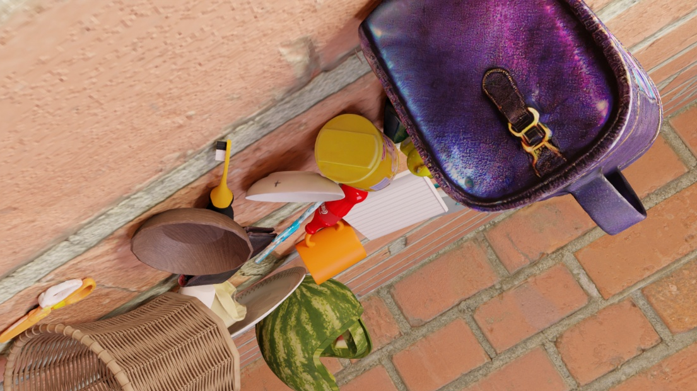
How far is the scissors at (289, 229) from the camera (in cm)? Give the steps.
Edge pixels: (254, 262), (321, 201)
Actual size across the view ≈ 12.4 cm
Apparent size = √((321 − 254)² + (262 − 201)²) = 91 px
Focal length ≈ 580 px
Depth = focal length × actual size / apparent size = 580 × 12.4 / 91 = 79.0 cm
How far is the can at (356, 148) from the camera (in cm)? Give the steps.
Edge pixels: (314, 152), (397, 152)
Actual size across the view ≈ 8.5 cm
Apparent size = 397 − 314 = 83 px
Depth = focal length × actual size / apparent size = 580 × 8.5 / 83 = 59.4 cm
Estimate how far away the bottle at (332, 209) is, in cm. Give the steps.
Edge pixels: (306, 233), (358, 189)
Actual size across the view ≈ 9.6 cm
Apparent size = √((358 − 306)² + (233 − 189)²) = 68 px
Depth = focal length × actual size / apparent size = 580 × 9.6 / 68 = 81.9 cm
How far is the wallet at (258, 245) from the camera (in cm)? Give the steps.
Edge pixels: (191, 286), (268, 227)
Actual size across the view ≈ 12.8 cm
Apparent size = √((268 − 191)² + (286 − 227)²) = 97 px
Depth = focal length × actual size / apparent size = 580 × 12.8 / 97 = 76.5 cm
